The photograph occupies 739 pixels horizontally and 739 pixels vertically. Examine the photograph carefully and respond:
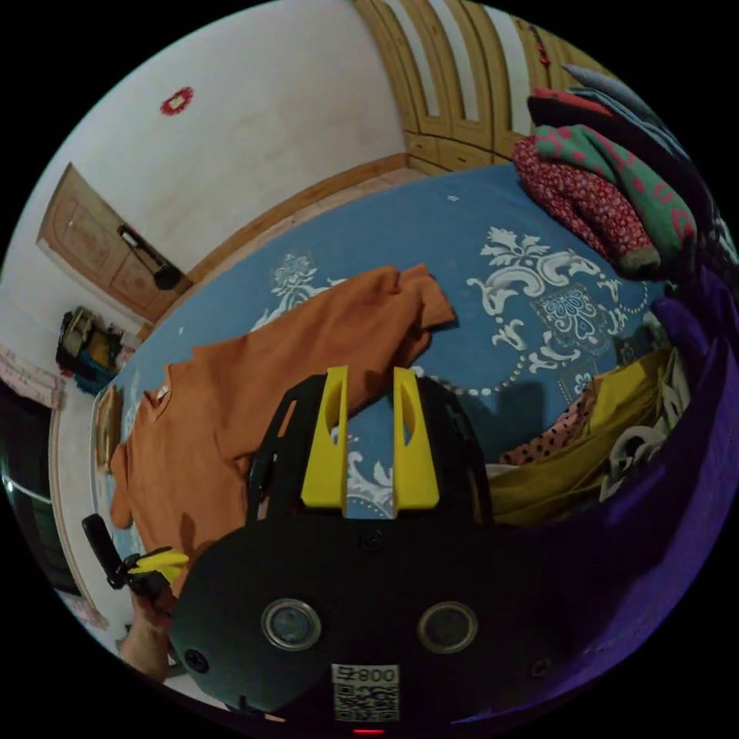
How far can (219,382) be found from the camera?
0.380 metres

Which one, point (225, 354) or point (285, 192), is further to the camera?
point (285, 192)

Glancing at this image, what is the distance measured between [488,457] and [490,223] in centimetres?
47.7

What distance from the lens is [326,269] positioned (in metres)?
0.443

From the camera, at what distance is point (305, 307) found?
1.262 feet

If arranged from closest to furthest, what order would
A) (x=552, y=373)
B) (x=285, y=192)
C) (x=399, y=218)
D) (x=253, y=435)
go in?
(x=552, y=373)
(x=253, y=435)
(x=399, y=218)
(x=285, y=192)

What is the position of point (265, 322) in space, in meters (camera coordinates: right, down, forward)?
(-0.225, -0.115, 0.438)

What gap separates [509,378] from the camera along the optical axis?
270mm

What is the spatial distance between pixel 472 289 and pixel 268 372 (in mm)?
390

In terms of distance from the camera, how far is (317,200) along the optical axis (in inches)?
74.20

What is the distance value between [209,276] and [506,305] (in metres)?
2.936

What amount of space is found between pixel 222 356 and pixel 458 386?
1.463 feet

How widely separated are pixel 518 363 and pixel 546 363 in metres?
0.048

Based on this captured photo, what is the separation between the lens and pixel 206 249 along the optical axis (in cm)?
186.5

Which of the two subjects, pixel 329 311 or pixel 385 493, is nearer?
pixel 385 493

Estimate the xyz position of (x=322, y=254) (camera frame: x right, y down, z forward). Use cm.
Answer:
(-11.1, -28.9, 46.8)

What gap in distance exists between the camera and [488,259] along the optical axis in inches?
13.56

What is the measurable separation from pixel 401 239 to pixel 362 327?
24.9 cm

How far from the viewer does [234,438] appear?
1.126 feet

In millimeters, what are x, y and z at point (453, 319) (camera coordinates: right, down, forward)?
(136, -89, 325)

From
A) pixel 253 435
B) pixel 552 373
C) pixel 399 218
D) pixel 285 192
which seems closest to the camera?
pixel 552 373

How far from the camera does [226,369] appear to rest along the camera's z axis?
39.1 cm

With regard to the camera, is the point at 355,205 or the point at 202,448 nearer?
the point at 202,448
